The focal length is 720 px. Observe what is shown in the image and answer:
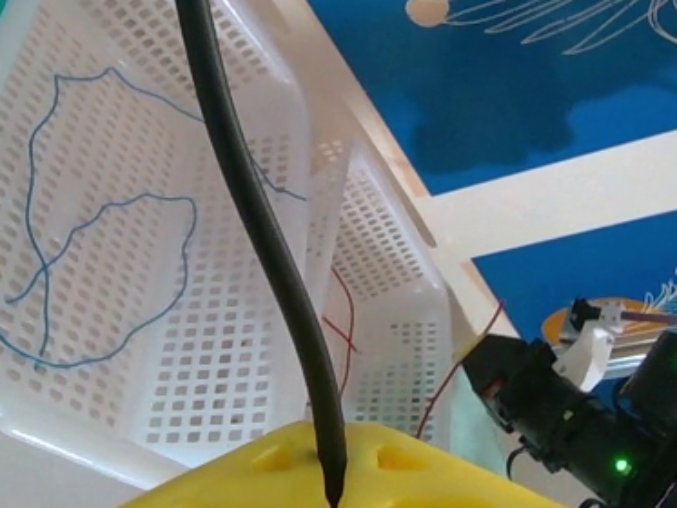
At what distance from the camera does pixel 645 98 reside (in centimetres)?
64.9

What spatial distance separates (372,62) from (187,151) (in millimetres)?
185

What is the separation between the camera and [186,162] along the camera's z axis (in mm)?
574

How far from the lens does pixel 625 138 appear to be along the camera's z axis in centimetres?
69.1

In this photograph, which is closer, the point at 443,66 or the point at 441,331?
the point at 443,66

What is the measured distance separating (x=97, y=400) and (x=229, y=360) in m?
0.086

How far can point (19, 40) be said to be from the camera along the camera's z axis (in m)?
0.314

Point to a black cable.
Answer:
[231, 135]

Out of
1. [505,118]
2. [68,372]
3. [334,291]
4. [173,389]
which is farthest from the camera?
[334,291]

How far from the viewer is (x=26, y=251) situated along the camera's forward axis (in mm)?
416

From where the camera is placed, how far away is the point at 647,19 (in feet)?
1.896

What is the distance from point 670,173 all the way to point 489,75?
0.235 meters

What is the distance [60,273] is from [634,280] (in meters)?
0.699

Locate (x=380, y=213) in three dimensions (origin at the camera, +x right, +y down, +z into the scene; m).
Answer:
(0.043, -0.043, 0.737)

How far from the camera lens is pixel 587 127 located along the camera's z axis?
683mm

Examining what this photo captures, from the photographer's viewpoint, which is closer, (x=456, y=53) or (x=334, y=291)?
(x=456, y=53)

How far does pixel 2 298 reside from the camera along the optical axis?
0.396 meters

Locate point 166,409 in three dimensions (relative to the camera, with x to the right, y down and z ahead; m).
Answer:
(-0.111, 0.099, 0.466)
